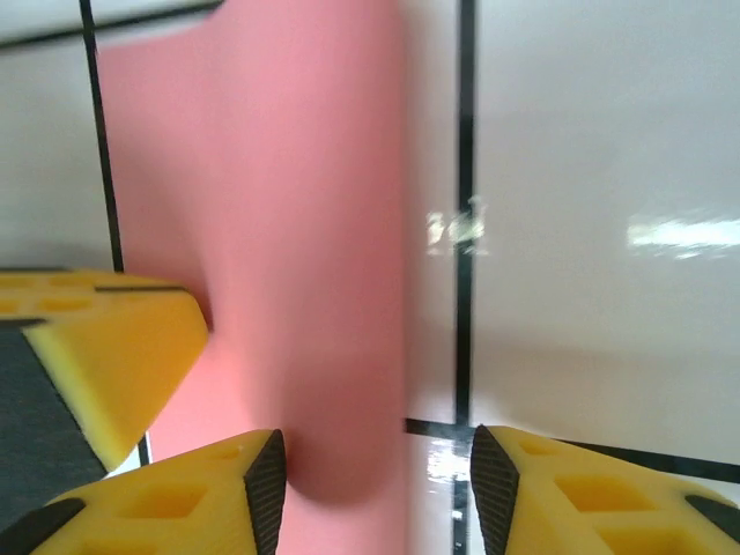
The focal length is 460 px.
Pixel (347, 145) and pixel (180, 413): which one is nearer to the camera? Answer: pixel (347, 145)
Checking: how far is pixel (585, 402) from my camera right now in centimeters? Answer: 9.6
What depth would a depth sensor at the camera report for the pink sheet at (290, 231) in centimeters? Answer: 11.1
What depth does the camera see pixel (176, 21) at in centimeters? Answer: 11.1
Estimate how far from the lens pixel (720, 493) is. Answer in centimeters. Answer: 9.0
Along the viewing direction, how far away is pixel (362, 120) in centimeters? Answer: 10.0
